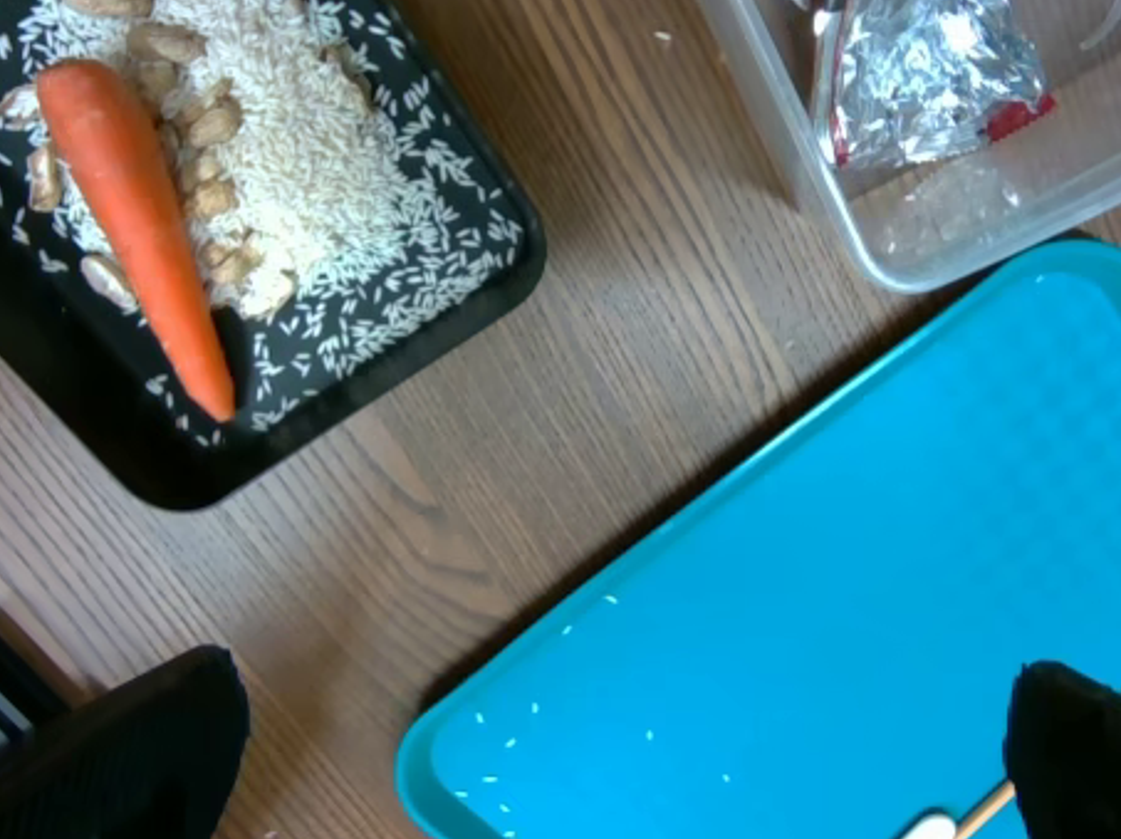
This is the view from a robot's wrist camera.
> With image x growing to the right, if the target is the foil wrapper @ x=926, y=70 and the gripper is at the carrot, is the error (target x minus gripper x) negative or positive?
Positive.
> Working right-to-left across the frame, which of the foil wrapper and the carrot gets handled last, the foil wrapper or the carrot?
The carrot.
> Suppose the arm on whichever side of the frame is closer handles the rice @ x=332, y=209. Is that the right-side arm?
No.
